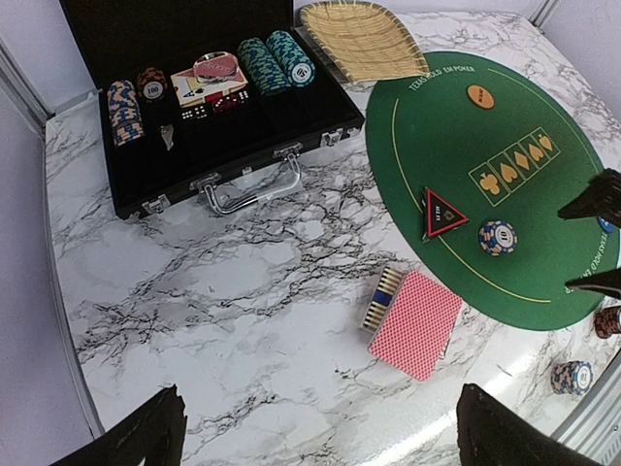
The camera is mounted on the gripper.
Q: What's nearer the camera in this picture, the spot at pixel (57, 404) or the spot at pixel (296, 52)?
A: the spot at pixel (57, 404)
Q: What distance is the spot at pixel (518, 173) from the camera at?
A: approx. 0.40 meters
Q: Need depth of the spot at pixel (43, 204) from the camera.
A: approx. 0.35 meters
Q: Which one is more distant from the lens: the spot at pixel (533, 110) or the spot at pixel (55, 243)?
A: the spot at pixel (533, 110)
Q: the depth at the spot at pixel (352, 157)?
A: approx. 0.38 meters
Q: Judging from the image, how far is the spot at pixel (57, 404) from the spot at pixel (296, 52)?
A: approx. 0.51 meters
